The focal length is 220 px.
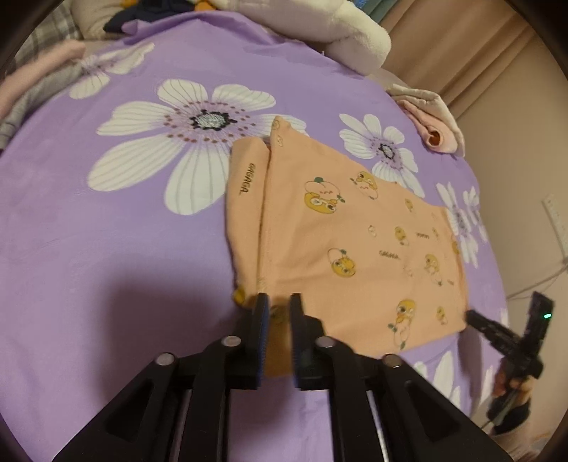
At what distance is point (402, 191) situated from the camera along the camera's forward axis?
0.989 feet

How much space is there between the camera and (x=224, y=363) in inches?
2.57

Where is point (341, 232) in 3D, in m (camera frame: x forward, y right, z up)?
(0.188, 0.051, 0.010)

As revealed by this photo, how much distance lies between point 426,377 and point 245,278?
22.5cm

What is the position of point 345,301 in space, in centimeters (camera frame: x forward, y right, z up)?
(15.3, 4.6, -4.2)

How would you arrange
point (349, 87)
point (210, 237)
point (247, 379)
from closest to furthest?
1. point (247, 379)
2. point (210, 237)
3. point (349, 87)

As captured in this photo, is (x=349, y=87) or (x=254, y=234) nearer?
(x=254, y=234)

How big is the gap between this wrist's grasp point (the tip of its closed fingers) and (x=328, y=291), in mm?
38

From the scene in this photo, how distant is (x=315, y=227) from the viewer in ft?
0.593

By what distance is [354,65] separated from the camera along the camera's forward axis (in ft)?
1.223

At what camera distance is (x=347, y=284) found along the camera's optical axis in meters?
0.160

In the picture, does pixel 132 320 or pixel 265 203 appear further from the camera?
pixel 265 203

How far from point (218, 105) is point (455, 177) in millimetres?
718

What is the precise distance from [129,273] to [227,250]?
0.230 feet

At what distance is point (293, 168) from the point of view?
0.670ft

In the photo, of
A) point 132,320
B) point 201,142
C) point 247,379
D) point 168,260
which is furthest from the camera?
point 201,142

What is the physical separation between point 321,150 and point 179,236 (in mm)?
183

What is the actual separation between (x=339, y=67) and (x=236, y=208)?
481 millimetres

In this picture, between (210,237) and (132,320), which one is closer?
(132,320)

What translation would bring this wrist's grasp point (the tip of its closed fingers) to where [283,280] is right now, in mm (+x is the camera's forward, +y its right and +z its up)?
(15, 1, 11)

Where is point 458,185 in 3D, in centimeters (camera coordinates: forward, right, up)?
(53.9, 58.5, 19.5)

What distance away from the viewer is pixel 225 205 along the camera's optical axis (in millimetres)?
166

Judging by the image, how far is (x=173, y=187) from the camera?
0.153 m

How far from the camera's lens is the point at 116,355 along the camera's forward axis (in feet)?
0.285

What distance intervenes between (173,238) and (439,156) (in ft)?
2.321

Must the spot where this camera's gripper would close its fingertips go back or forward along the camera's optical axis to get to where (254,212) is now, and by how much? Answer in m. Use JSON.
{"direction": "forward", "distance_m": 0.029}

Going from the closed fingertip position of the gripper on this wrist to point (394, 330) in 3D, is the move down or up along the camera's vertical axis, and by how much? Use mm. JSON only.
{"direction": "down", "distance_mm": 39}
